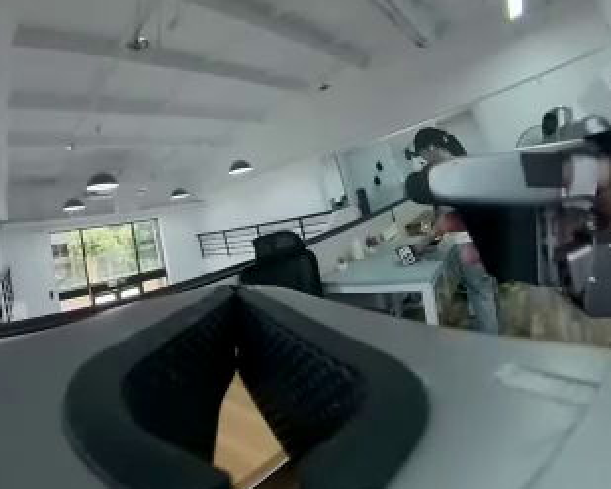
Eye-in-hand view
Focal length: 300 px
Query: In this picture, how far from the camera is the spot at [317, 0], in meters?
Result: about 3.052m
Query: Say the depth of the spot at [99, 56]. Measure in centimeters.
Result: about 267.2cm
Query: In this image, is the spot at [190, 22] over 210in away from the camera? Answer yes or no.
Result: no
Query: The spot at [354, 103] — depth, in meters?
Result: about 5.939m
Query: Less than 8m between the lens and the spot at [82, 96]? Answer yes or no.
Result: yes
